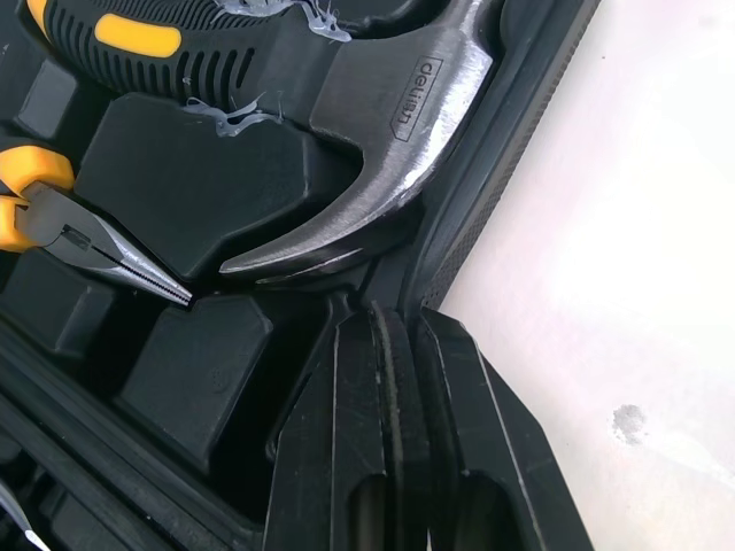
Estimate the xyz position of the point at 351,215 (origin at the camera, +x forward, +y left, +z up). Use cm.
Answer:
(9.8, 0.4, 1.3)

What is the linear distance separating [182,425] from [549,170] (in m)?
0.105

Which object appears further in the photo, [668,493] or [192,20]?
[192,20]

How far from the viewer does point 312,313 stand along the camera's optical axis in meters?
0.103

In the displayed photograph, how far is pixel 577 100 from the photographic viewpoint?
11.1 cm

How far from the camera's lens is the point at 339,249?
0.102 m

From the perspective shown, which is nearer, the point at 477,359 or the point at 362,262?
the point at 477,359

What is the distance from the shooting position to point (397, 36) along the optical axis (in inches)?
4.09

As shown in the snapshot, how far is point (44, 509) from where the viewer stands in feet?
0.370

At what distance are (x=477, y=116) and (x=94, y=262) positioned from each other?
0.346ft

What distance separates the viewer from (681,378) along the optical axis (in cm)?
9.3

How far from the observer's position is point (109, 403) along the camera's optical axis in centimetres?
10.9

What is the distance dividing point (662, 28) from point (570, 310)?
7.3 cm

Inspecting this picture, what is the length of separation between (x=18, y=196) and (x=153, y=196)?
5.3 cm

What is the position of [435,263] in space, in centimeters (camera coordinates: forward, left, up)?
(9.0, -1.3, 0.3)

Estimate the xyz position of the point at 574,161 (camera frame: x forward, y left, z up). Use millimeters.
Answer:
(109, -50, 28)

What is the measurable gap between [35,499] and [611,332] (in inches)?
5.80

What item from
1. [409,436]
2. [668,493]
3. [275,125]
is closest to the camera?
[409,436]

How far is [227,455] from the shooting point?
0.098 meters

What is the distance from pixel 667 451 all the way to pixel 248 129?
11.9cm

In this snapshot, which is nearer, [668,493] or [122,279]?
[668,493]

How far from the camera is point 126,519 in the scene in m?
0.096

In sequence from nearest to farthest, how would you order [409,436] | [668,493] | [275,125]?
[409,436]
[668,493]
[275,125]
